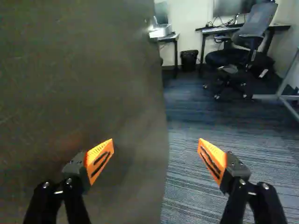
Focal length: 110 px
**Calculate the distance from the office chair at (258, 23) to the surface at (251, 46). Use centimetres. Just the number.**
26.3

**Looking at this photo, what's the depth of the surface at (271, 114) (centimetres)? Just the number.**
127.6

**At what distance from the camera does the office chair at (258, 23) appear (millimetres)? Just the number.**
1206

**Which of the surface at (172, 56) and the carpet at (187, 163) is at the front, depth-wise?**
carpet at (187, 163)

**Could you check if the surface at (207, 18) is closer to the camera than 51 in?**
No

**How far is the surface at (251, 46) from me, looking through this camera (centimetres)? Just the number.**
124.3

